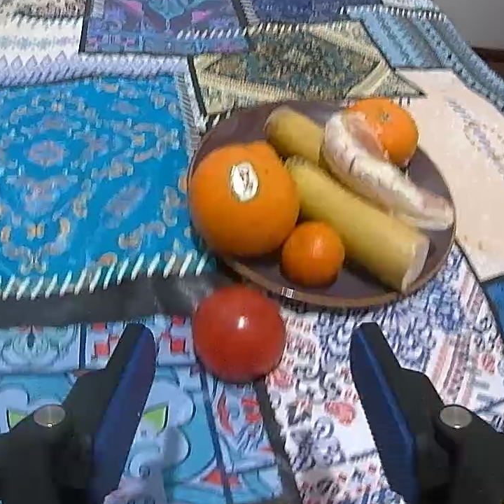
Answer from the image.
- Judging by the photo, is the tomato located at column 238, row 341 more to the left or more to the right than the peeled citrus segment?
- left
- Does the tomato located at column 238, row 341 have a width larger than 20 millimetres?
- yes
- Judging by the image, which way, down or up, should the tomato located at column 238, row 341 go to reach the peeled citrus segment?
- up
